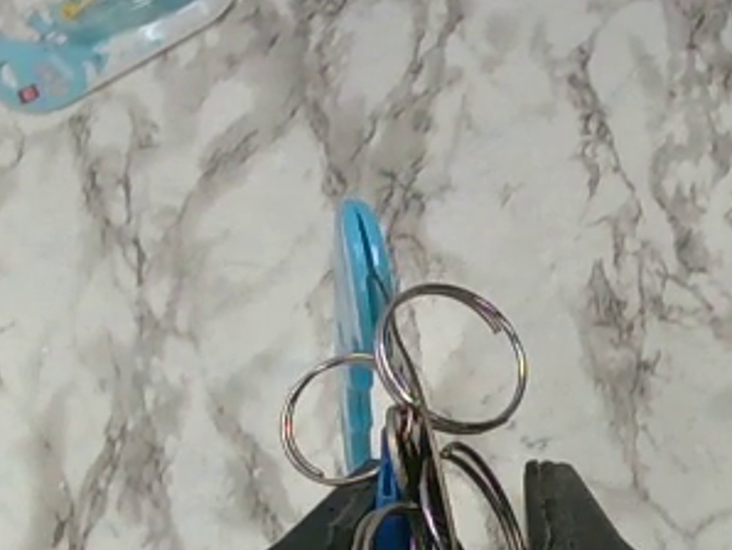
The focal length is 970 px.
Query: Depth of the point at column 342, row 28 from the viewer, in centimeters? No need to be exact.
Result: Depth: 63 centimeters.
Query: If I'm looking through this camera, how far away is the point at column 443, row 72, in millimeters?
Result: About 599 millimeters from the camera.
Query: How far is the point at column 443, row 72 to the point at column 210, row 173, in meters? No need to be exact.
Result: 0.15 meters or so.
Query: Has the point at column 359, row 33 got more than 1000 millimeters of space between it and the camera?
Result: Nope
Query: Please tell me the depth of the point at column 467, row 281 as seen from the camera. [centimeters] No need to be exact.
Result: About 54 centimeters from the camera.
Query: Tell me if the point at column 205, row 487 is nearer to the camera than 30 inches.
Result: Yep
